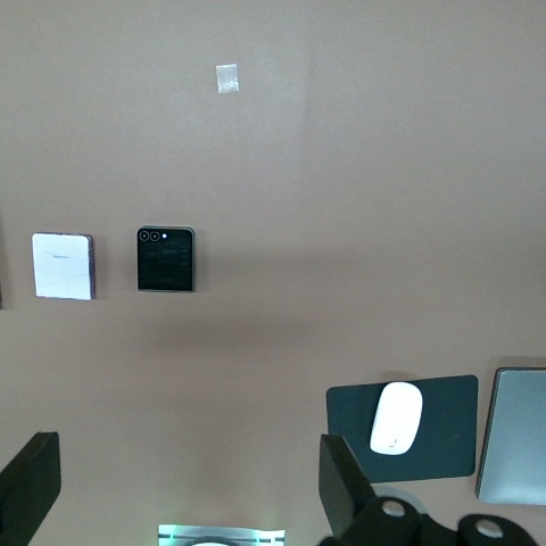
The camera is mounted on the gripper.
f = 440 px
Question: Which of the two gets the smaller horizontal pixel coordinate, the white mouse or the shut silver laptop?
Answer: The white mouse

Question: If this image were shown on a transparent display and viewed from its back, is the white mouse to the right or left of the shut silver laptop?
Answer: Right

